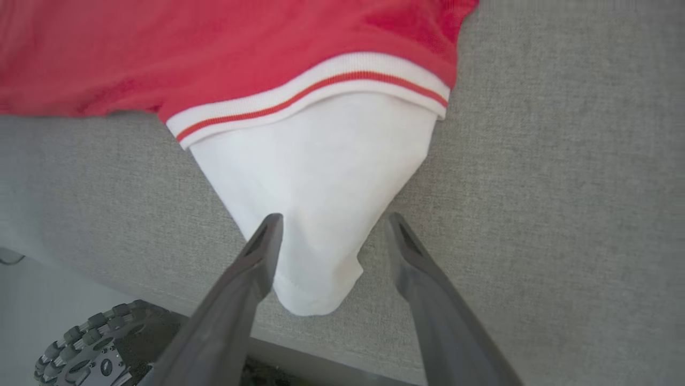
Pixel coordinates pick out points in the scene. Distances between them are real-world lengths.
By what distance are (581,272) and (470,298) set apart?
4.4cm

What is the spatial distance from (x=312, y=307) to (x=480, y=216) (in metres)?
0.087

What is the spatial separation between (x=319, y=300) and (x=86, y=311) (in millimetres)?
186

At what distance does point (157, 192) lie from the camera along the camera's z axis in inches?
6.24

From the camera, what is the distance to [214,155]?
131 millimetres

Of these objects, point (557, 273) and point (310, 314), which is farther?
point (310, 314)

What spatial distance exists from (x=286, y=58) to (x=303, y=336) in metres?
0.141

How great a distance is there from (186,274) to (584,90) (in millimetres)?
224

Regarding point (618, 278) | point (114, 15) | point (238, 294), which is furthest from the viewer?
point (114, 15)

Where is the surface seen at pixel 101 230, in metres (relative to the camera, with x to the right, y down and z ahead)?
(-0.162, 0.026, 0.171)

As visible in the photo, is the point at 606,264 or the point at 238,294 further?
the point at 606,264

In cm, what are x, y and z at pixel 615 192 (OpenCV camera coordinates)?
(11.0, 0.0, 10.1)

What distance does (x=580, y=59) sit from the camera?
0.111 metres

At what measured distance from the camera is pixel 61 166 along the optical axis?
7.21 inches

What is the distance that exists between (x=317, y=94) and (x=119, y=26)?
165mm

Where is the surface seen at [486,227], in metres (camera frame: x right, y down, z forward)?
(0.062, 0.015, 0.111)

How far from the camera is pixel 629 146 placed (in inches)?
4.04

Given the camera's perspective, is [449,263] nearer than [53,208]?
Yes

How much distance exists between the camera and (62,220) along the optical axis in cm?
18.1

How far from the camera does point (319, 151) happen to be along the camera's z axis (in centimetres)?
11.2

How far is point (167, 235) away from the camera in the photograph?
0.157 m

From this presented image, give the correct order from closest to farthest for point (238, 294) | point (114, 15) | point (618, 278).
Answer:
point (238, 294) < point (618, 278) < point (114, 15)

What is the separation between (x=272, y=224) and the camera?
9.6 cm
